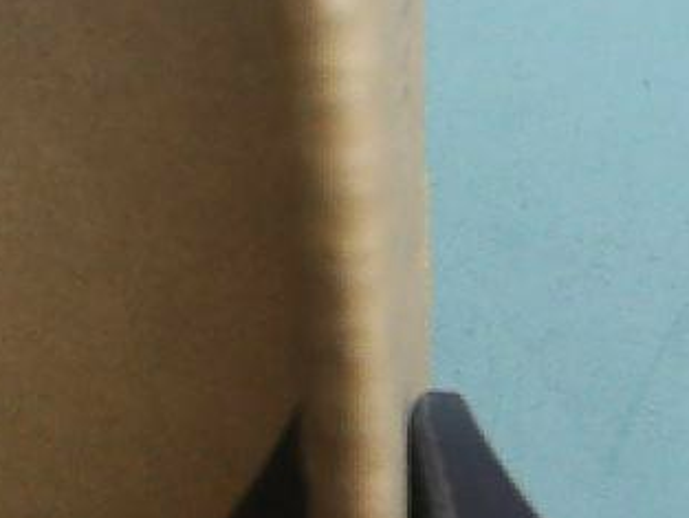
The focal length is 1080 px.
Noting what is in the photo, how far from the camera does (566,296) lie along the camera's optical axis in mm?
393

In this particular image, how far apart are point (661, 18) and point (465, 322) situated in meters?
0.15

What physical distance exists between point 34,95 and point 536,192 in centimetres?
25.2

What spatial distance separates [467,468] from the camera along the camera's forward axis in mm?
101

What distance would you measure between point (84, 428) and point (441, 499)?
118 mm

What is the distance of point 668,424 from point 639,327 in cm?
3.5

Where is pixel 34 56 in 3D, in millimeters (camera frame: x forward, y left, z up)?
(180, 51, 34)

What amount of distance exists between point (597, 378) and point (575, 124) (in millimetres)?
96

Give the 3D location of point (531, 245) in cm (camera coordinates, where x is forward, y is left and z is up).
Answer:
(39.7, -6.9, 0.5)

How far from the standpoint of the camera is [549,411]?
382mm

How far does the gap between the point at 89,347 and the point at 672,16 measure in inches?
12.19

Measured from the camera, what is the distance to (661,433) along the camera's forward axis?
38.2 centimetres

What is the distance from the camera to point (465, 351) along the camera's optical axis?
385mm

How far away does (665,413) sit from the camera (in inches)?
15.12

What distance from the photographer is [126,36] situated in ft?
0.58

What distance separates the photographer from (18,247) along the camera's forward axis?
0.19m

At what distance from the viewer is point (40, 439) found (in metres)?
0.20

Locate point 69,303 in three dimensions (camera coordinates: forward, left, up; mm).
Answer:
(193, 48, -8)
